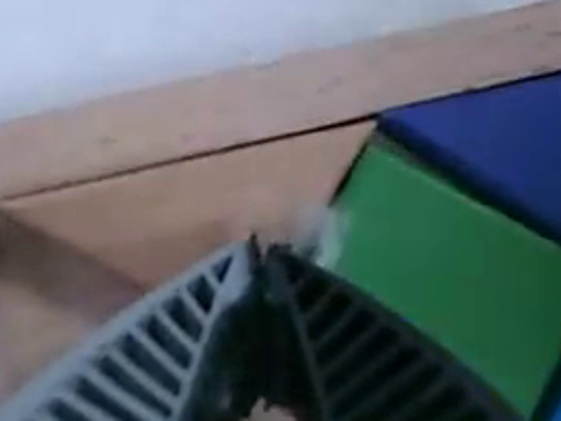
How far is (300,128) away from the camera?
12.7 cm

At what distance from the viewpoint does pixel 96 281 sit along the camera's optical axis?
0.13 m

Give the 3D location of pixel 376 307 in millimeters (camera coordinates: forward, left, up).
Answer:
(110, -11, -11)

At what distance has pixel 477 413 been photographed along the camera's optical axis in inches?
3.81

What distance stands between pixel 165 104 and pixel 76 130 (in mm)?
12

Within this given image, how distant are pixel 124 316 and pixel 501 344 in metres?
0.05

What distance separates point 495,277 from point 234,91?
0.138ft

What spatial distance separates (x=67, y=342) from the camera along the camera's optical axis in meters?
0.13

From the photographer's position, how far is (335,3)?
137 mm

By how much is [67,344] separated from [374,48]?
5.5 cm

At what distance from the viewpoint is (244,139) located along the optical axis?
0.13 metres

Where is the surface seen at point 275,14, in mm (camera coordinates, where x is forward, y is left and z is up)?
(136, 1, 28)

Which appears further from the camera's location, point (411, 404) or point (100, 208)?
point (100, 208)

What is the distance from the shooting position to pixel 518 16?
5.08 inches

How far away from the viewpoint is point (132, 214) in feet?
0.42

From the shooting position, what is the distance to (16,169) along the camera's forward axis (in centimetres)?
12.6

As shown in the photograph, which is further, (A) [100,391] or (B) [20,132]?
(B) [20,132]

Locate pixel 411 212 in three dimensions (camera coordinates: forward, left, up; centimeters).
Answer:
(12.9, -1.7, 0.0)

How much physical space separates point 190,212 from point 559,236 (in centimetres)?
4.9
